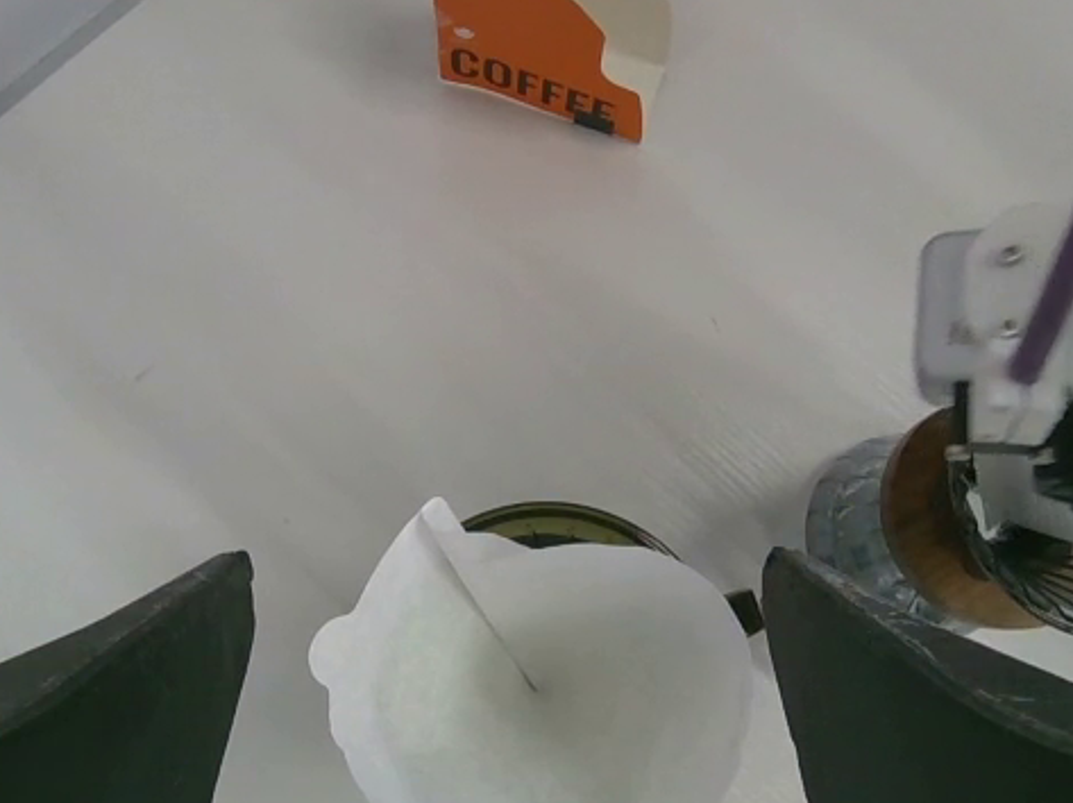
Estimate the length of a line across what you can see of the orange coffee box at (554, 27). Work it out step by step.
Actual span ≈ 13.2 cm
Endpoints: (436, 27), (670, 27)
Span in the image = 670 - 436 = 234 px
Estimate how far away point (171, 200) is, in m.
0.503
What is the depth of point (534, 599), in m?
0.266
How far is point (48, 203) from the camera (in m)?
0.500
